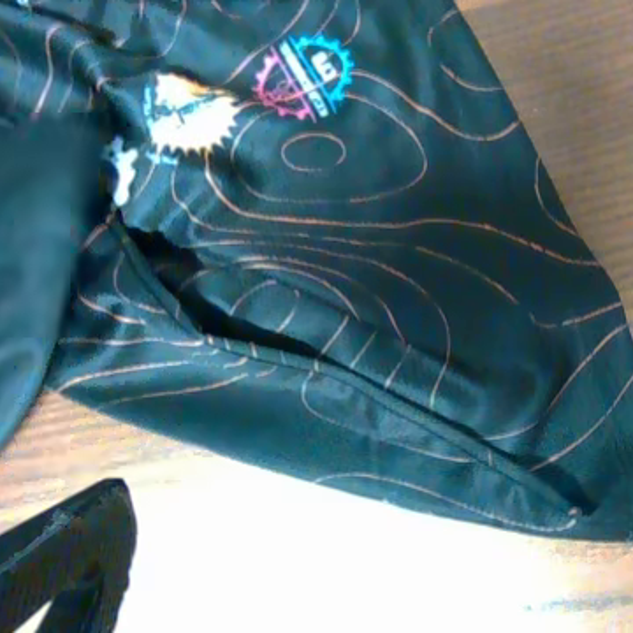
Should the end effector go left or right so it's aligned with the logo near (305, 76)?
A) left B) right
A
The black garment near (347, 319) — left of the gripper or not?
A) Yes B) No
A
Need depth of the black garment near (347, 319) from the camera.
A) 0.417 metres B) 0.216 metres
B
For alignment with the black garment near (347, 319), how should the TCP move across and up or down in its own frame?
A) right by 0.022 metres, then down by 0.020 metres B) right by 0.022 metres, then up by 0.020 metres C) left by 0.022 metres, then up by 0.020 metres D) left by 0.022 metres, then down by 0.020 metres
D
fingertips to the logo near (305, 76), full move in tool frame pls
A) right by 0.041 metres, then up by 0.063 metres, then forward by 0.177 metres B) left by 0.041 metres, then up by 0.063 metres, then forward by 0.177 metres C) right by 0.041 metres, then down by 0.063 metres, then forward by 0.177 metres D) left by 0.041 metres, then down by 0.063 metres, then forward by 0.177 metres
B
